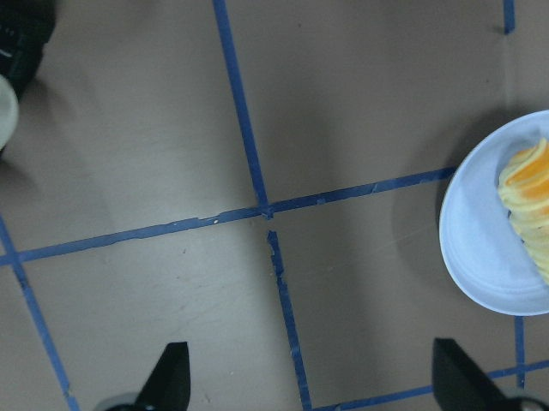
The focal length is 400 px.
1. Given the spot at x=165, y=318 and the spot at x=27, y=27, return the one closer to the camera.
the spot at x=27, y=27
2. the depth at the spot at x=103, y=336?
About 15.7 inches.
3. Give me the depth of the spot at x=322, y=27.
Around 13.3 inches.
